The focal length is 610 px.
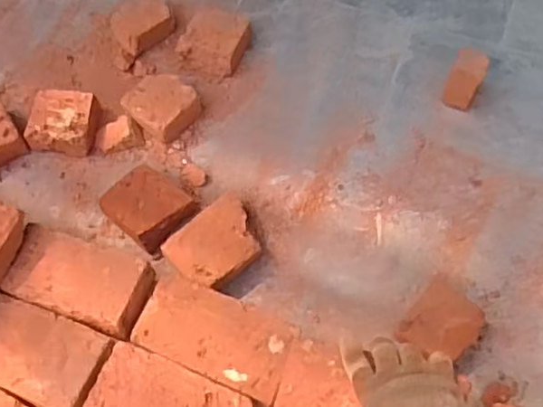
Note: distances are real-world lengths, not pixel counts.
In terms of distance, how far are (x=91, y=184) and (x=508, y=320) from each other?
685 mm

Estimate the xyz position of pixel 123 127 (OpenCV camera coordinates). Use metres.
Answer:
(-0.249, -0.129, 1.015)

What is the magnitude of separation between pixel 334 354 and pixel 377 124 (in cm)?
47.3

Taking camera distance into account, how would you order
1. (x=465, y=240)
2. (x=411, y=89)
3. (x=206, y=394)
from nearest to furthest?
(x=206, y=394)
(x=465, y=240)
(x=411, y=89)

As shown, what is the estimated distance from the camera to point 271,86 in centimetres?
109.0

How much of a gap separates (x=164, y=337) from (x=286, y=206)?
32.1cm

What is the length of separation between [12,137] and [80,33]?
10.10 inches

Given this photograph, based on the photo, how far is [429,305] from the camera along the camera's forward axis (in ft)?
2.818

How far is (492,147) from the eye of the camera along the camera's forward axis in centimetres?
104.4

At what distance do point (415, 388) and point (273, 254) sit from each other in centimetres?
39.9

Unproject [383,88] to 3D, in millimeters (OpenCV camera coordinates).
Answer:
(193, -200, 1067)

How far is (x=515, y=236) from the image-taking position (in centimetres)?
95.8

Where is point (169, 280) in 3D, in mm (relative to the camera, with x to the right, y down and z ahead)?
(-132, 100, 786)

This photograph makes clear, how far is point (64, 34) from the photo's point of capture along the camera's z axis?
1.128 metres

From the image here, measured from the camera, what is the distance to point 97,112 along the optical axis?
1047 mm

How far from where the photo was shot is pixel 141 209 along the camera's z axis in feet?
3.063

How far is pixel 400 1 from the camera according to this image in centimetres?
113.4

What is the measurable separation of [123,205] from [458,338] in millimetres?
522

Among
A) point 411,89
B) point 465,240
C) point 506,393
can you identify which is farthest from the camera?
point 411,89

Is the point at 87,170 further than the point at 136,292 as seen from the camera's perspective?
Yes

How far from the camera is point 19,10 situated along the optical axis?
3.803 ft

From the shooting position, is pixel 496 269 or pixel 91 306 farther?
pixel 496 269
